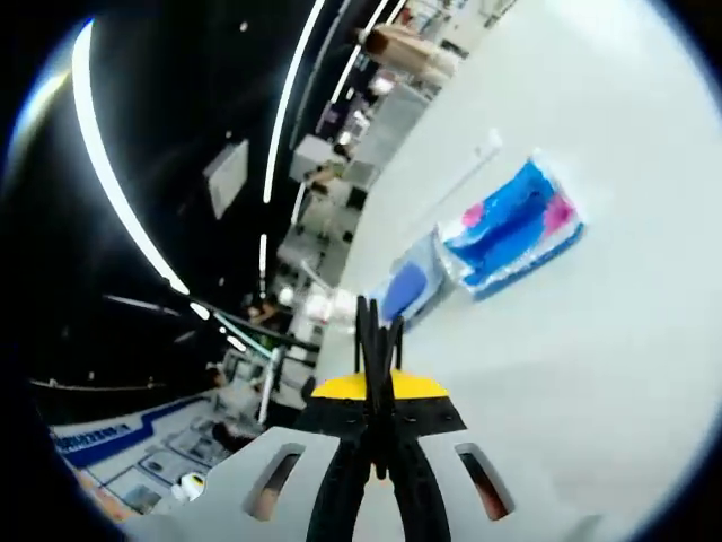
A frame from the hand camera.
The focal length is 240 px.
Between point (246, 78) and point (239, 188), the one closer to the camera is point (246, 78).
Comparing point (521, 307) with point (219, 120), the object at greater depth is point (219, 120).
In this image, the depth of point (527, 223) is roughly 0.2m.
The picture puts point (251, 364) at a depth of 3.9m.
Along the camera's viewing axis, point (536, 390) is 0.1m out.
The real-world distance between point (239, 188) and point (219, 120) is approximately 1.4m.
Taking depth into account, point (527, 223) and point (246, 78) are 3.7m apart.
